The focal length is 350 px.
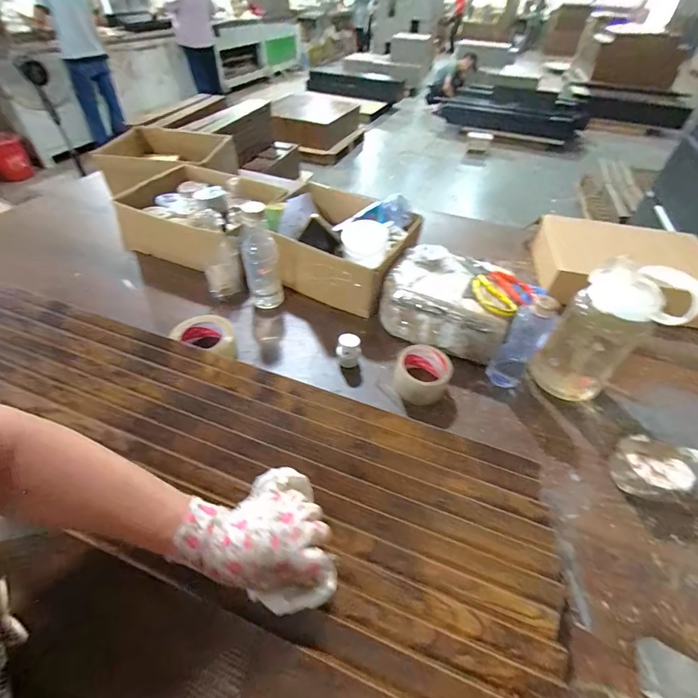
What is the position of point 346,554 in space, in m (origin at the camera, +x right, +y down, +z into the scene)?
(-0.003, 0.226, 0.382)

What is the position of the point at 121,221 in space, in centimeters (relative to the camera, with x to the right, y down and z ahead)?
(-52.1, -29.2, 79.5)

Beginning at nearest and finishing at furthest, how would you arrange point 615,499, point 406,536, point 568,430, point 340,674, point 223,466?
point 340,674, point 406,536, point 223,466, point 615,499, point 568,430

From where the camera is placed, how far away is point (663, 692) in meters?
0.34

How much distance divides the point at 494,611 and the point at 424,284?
1.584ft

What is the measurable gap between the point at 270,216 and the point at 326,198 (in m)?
0.21

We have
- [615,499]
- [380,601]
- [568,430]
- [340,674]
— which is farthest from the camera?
[568,430]

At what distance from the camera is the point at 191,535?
33.0 cm

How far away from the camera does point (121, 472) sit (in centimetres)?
33.4

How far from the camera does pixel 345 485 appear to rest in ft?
1.42

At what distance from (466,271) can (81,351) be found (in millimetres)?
682

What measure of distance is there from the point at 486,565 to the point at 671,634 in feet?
0.76

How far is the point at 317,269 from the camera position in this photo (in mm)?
710

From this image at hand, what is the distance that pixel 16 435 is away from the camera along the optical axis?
30.0 centimetres

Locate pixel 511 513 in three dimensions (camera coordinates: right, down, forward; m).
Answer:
(0.195, 0.198, 0.417)

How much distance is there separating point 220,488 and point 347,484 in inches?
6.15

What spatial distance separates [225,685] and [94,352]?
48.2 centimetres

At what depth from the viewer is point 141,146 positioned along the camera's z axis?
1.04 meters

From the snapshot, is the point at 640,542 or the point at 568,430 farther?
the point at 568,430

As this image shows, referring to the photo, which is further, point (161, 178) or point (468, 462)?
point (161, 178)

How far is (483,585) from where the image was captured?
36.7 cm

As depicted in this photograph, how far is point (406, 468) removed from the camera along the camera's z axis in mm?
452

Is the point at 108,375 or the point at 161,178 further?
the point at 161,178
